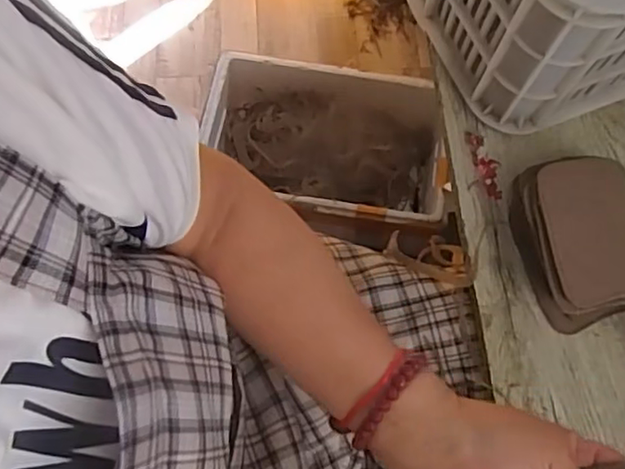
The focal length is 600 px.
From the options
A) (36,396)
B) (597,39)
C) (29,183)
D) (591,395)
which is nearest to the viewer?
(29,183)

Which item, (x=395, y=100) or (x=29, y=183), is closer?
(x=29, y=183)

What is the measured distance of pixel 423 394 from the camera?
35.2cm

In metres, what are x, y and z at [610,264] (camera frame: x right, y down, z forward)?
(0.236, 0.023, 0.469)

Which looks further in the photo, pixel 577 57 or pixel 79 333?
pixel 577 57

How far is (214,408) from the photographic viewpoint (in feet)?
0.976

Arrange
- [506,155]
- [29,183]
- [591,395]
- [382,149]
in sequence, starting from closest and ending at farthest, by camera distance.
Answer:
[29,183] < [591,395] < [506,155] < [382,149]

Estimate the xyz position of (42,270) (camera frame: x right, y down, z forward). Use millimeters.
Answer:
(-92, 11, 213)

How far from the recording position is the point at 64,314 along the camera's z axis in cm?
22.5

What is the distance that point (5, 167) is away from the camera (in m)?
0.199

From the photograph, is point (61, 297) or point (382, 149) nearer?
point (61, 297)

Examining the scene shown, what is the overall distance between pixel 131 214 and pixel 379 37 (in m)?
1.114

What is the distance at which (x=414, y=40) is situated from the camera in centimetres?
125.4

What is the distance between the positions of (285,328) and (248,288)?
0.108 ft

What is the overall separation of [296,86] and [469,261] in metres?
0.652

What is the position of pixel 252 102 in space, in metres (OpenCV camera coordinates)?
(-0.111, -0.250, 1.119)

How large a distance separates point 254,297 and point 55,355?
15.2cm

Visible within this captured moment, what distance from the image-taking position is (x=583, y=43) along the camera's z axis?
1.397 feet

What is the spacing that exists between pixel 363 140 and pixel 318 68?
15.8cm

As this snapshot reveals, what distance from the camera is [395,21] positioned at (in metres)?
1.280

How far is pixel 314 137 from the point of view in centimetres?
101.0

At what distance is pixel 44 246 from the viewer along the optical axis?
8.35 inches

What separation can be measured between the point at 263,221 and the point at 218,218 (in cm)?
2.8
